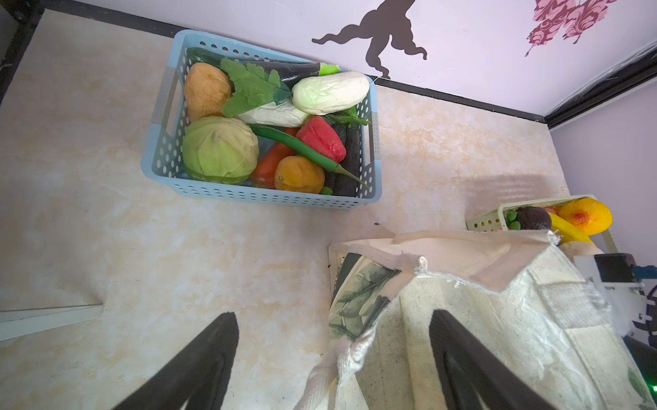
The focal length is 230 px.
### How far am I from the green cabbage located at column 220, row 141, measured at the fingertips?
9.9 inches

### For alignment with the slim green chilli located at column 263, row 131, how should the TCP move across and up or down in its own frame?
3.9 inches left, 0.5 inches up

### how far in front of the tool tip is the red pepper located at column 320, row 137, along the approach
10.8 inches

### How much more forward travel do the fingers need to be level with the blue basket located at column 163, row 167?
8.0 inches

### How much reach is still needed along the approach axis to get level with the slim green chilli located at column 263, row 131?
11.4 inches

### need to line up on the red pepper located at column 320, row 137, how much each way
0.5 inches left, 0.3 inches up

